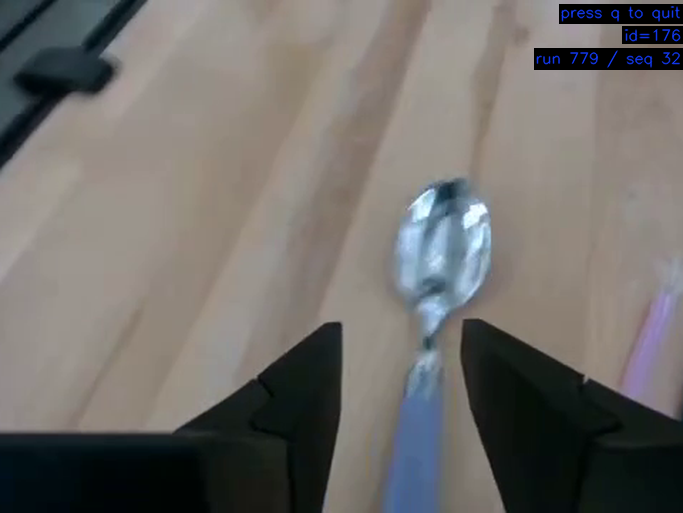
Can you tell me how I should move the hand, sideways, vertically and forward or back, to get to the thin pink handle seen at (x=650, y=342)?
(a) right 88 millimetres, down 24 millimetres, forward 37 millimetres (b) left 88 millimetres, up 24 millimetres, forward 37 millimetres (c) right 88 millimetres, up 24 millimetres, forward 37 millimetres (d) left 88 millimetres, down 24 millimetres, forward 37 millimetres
a
